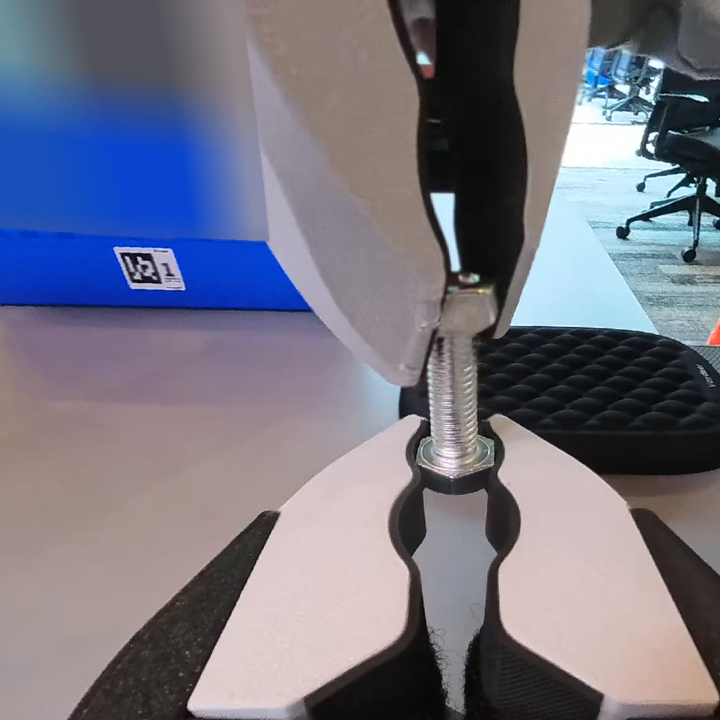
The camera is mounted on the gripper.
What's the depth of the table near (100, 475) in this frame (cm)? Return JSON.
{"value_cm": 26.9}
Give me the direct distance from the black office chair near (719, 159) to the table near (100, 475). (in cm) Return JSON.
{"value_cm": 278.9}
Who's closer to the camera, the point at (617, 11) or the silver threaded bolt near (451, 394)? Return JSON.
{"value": "silver threaded bolt near (451, 394)"}
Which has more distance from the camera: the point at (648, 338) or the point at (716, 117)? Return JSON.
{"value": "point at (716, 117)"}
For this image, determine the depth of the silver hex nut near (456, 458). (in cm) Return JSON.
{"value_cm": 10.4}
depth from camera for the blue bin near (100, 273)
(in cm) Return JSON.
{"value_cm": 42.8}
